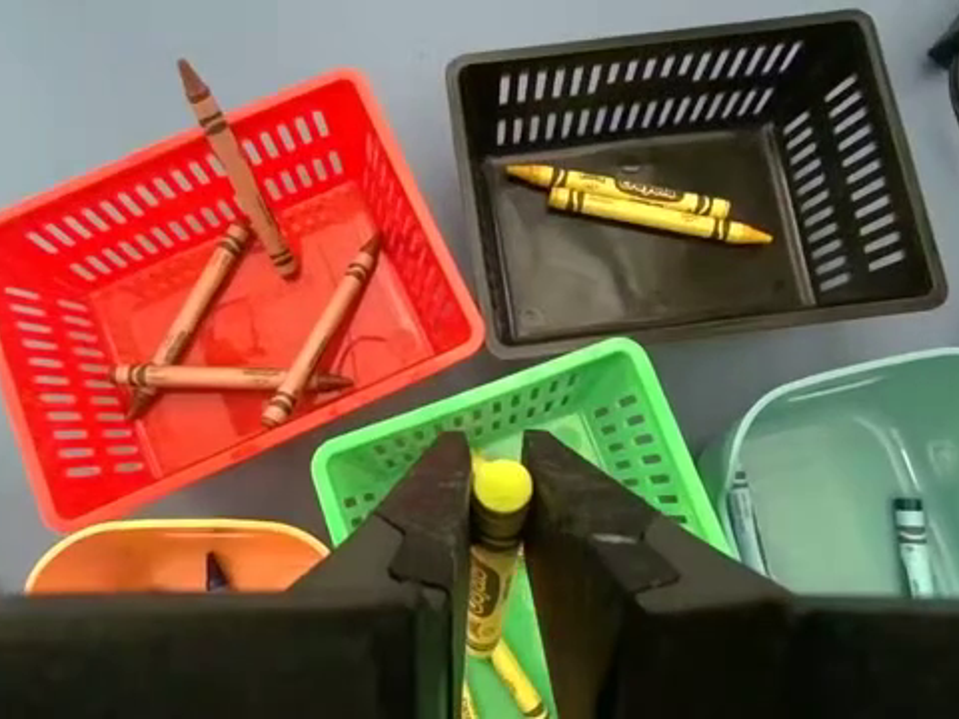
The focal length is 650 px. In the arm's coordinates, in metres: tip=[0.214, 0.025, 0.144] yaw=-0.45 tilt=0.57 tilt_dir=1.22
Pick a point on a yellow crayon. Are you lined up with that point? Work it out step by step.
Yellow crayon: pixel (496, 550)
Spot straight below the gripper: (484, 481)
Offset right in the picture ≈ -0.001 m
Offset up in the picture ≈ -0.013 m
Picture right, in the arm's axes = (cos(yaw), sin(yaw)) = (cos(-0.45), sin(-0.45)) = (0.900, -0.435)
Picture up, in the arm's axes = (-sin(yaw), cos(yaw)) = (0.435, 0.900)
Move = offset right × picture right + offset up × picture up = -0.001 × (0.900, -0.435) + (-0.013) × (0.435, 0.900) = (-0.007, -0.011) m
Goal = tip + move = (0.214, 0.025) + (-0.007, -0.011) = (0.207, 0.014) m
Distance to move = √((-0.007)² + (-0.011)²) = 0.013 m
Lined up (within 0.02 m)? 0.013 < 0.02, so yes
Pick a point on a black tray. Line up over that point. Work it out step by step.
Black tray: pixel (890, 220)
Spot straight below the gripper: (484, 481)
Offset right in the picture ≈ 0.143 m
Offset up in the picture ≈ 0.089 m
Picture right, in the arm's axes = (cos(yaw), sin(yaw)) = (cos(-0.45), sin(-0.45)) = (0.900, -0.435)
Picture up, in the arm's axes = (-sin(yaw), cos(yaw)) = (0.435, 0.900)
Move = offset right × picture right + offset up × picture up = 0.143 × (0.900, -0.435) + 0.089 × (0.435, 0.900) = (0.167, 0.018) m
Goal = tip + move = (0.214, 0.025) + (0.167, 0.018) = (0.381, 0.043) m
Distance to move = √(0.167² + 0.018²) = 0.168 m
Already lined up (within 0.02 m)? 0.168 ≥ 0.02, so no
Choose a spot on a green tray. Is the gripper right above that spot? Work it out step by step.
Green tray: pixel (396, 450)
Spot straight below the gripper: (484, 481)
Offset right in the picture ≈ -0.030 m
Offset up in the picture ≈ 0.010 m
Picture right, in the arm's axes = (cos(yaw), sin(yaw)) = (cos(-0.45), sin(-0.45)) = (0.900, -0.435)
Picture up, in the arm's axes = (-sin(yaw), cos(yaw)) = (0.435, 0.900)
Move = offset right × picture right + offset up × picture up = -0.030 × (0.900, -0.435) + 0.010 × (0.435, 0.900) = (-0.023, 0.022) m
Goal = tip + move = (0.214, 0.025) + (-0.023, 0.022) = (0.191, 0.047) m
Distance to move = √((-0.023)² + 0.022²) = 0.032 m
Lined up (within 0.02 m)? 0.032 ≥ 0.02, so no
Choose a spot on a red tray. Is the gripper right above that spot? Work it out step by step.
Red tray: pixel (18, 300)
Spot straight below the gripper: (484, 481)
Offset right in the picture ≈ -0.166 m
Offset up in the picture ≈ 0.062 m
Picture right, in the arm's axes = (cos(yaw), sin(yaw)) = (cos(-0.45), sin(-0.45)) = (0.900, -0.435)
Picture up, in the arm's axes = (-sin(yaw), cos(yaw)) = (0.435, 0.900)
Move = offset right × picture right + offset up × picture up = -0.166 × (0.900, -0.435) + 0.062 × (0.435, 0.900) = (-0.122, 0.128) m
Goal = tip + move = (0.214, 0.025) + (-0.122, 0.128) = (0.092, 0.153) m
Distance to move = √((-0.122)² + 0.128²) = 0.177 m
Lined up (within 0.02 m)? 0.177 ≥ 0.02, so no
